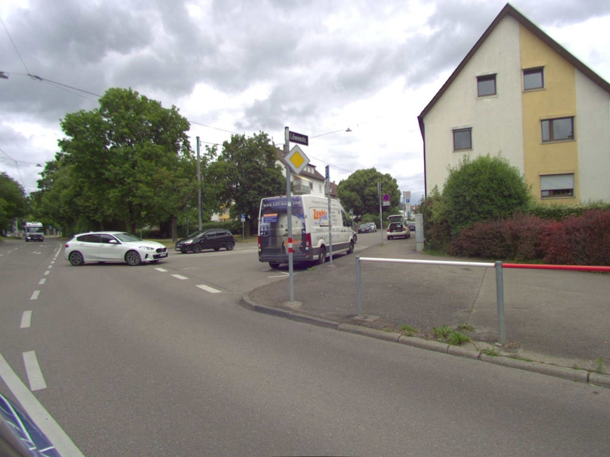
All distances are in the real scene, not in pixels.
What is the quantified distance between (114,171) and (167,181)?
705 cm

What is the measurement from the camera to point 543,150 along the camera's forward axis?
1893cm

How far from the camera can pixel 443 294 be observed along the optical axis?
306 inches

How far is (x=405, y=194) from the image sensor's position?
35.5 meters

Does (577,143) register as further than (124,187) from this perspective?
No

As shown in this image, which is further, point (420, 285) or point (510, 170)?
point (510, 170)

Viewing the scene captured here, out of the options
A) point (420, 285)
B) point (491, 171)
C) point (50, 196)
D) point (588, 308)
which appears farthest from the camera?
point (50, 196)

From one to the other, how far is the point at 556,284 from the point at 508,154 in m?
13.6

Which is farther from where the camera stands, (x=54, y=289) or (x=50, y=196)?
(x=50, y=196)

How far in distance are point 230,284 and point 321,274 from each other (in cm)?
275

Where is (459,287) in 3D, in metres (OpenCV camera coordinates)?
(3.48, 1.30, 8.45)

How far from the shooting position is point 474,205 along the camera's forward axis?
513 inches

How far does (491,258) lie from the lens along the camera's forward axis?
1251cm

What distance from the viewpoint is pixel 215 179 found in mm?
41904

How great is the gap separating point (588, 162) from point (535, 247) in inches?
428

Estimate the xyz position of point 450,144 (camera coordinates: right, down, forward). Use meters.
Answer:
(7.92, -4.47, 20.44)

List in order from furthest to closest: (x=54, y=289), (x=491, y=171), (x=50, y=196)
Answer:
1. (x=50, y=196)
2. (x=491, y=171)
3. (x=54, y=289)

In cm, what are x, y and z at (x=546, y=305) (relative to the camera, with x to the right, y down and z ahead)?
(406, 127, 628)

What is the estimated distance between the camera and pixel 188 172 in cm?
3470

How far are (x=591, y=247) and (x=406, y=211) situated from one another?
86.1 ft

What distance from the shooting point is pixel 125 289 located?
1114cm

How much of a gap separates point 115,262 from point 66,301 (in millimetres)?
7447

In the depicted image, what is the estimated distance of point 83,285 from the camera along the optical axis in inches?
494
